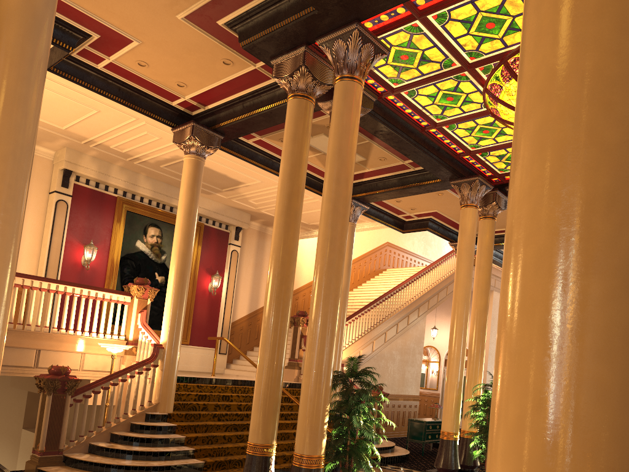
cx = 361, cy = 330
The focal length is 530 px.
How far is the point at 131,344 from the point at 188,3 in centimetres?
573

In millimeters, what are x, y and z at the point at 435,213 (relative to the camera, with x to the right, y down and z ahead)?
(2029, -3073, 13960)

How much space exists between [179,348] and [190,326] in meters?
5.94

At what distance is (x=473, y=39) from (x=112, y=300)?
283 inches

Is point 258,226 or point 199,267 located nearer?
point 199,267

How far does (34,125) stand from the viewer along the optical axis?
12.3ft

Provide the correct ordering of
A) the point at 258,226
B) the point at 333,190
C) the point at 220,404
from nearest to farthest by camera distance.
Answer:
the point at 333,190 → the point at 220,404 → the point at 258,226

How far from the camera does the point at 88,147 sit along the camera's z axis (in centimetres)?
1181

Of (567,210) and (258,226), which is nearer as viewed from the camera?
(567,210)

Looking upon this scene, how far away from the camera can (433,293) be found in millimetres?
18036

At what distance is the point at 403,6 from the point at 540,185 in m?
6.28

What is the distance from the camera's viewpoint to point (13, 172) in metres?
3.62

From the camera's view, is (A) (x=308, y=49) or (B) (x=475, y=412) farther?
(B) (x=475, y=412)

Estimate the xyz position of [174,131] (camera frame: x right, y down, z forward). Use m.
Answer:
(-3.27, -3.52, 9.43)

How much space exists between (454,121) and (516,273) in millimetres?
8542

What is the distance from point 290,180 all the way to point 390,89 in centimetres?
250

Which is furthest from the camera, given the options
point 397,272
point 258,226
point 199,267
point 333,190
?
point 397,272

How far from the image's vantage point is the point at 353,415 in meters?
6.49

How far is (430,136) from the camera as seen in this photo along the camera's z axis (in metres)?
9.44

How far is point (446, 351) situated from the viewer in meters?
22.7

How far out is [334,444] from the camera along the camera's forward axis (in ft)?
21.3

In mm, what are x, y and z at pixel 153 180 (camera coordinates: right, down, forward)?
(-5203, -3803, 13527)

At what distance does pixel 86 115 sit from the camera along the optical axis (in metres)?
10.2
